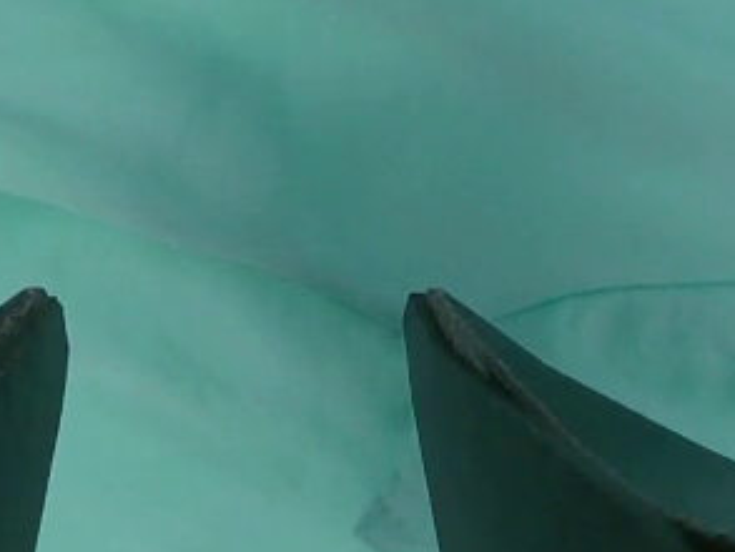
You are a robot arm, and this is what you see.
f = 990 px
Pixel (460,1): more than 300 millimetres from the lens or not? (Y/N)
N

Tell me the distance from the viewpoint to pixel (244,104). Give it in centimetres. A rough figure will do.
19 centimetres

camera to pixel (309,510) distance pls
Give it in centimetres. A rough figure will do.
23 centimetres

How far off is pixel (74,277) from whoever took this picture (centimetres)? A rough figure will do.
22 centimetres

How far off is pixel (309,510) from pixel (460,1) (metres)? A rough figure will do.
0.12 metres

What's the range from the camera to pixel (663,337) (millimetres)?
198 millimetres

